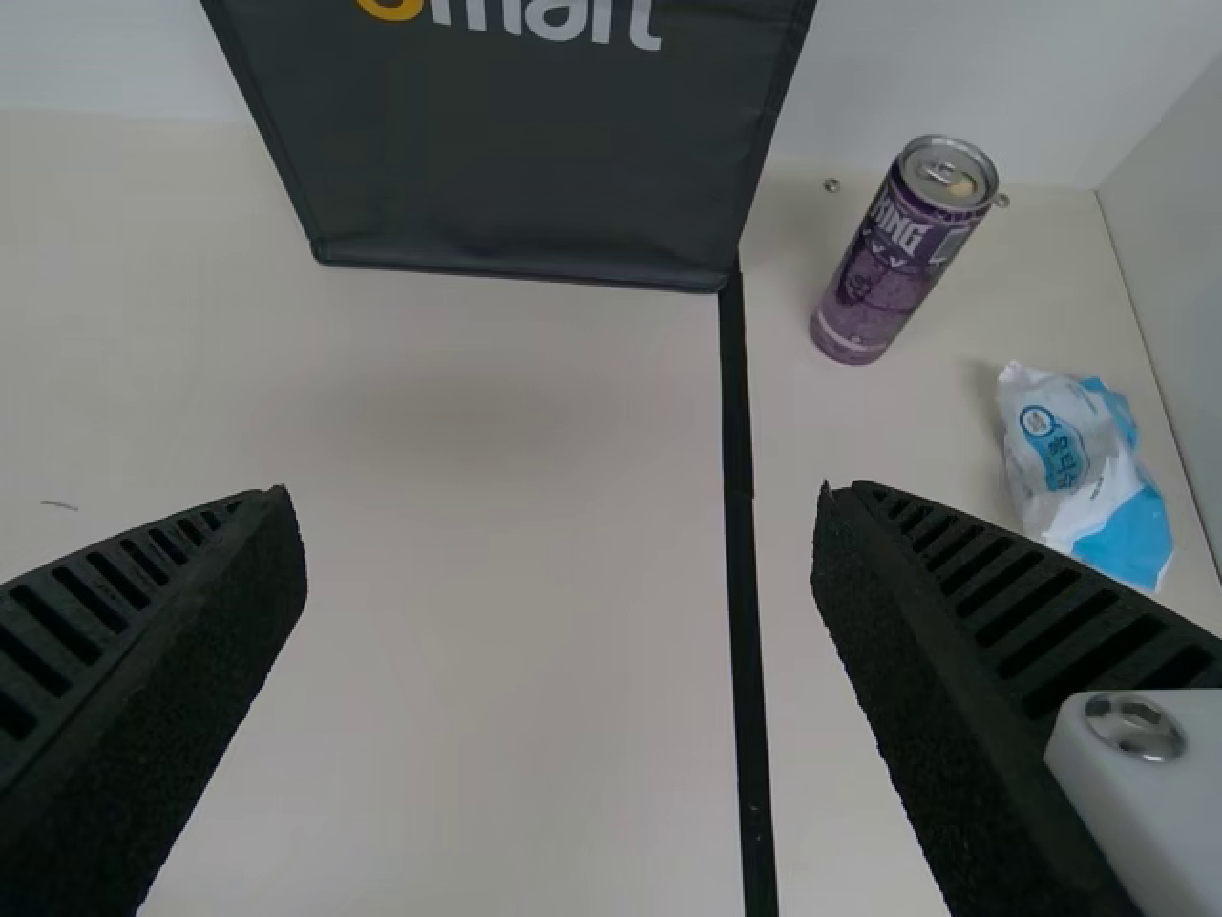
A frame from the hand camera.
Cropping away the half of the image with the blue-white package, which half would be kept, left or right?

Left

Is a rightward sweep from the image centre the one that risks meeting the blue-white package?

Yes

